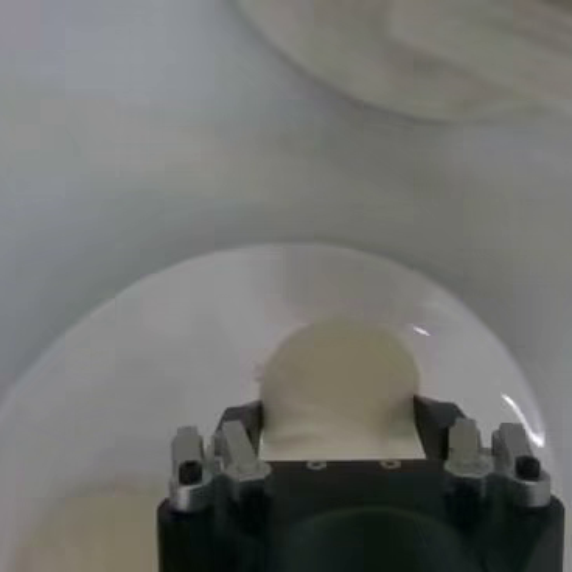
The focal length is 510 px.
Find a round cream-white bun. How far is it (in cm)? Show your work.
Position in the image: (338, 381)
Endpoints: (260, 389), (418, 389)
Apparent span = 418 − 260 = 158 px
Real span ≈ 7.0 cm
Distance from the camera = focal length × real span / apparent span = 510 × 7.0 / 158 = 22.6 cm
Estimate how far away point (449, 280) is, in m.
0.30
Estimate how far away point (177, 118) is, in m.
0.26
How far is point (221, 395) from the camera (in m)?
0.26
